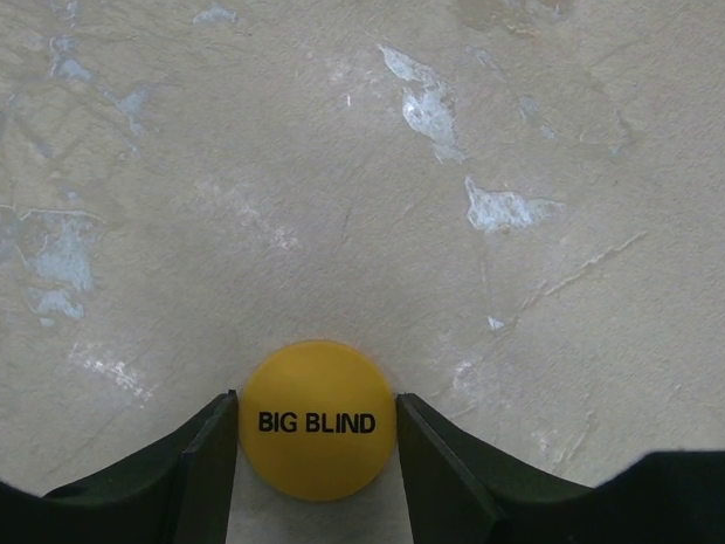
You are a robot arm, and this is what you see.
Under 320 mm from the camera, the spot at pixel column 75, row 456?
yep

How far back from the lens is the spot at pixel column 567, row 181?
Depth: 16.0 cm.

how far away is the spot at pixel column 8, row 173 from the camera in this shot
It's roughly 15.1 cm from the lens.

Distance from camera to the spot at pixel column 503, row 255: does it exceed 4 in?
yep

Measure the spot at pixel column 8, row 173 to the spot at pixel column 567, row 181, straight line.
Around 17.4 cm, point to point.

